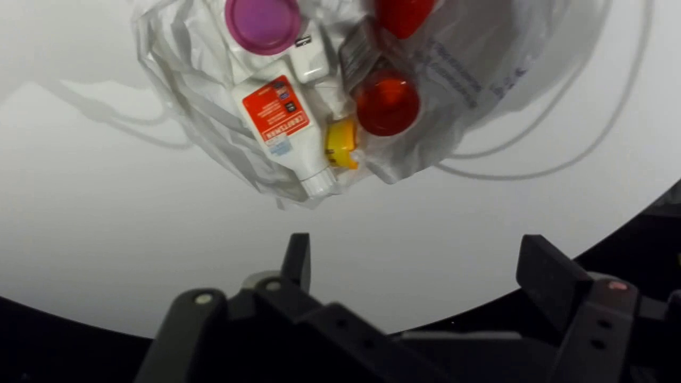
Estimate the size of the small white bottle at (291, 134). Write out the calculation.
Actual size ≈ 11.9 cm
Opposite edges: (255, 74), (327, 194)
Size in pixels = sqrt((327 - 255)^2 + (194 - 74)^2) = 140 px
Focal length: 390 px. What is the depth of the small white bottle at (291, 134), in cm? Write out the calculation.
Distance = focal length * actual size / size in pixels = 390 * 11.9 / 140 = 33.1 cm
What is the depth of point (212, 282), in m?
0.583
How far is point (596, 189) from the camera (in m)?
0.502
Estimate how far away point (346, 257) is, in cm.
56.5
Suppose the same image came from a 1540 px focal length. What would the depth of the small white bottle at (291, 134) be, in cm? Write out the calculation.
Distance = focal length * actual size / size in pixels = 1540 * 11.9 / 140 = 130.9 cm
